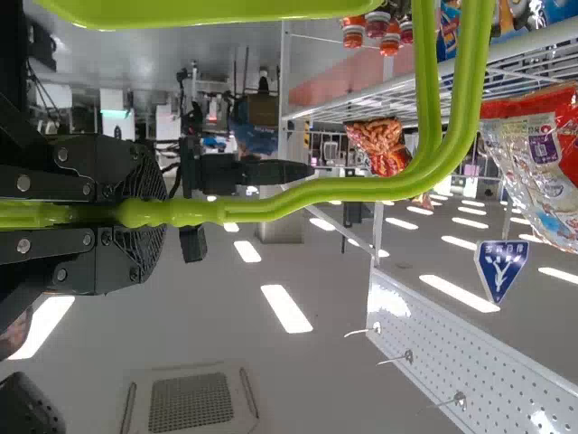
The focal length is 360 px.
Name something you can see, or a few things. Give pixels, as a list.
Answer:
- perforated panel [452, 356]

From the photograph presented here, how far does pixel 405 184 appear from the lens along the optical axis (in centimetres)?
15.3

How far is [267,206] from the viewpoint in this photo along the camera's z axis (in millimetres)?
153

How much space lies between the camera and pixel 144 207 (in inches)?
5.69
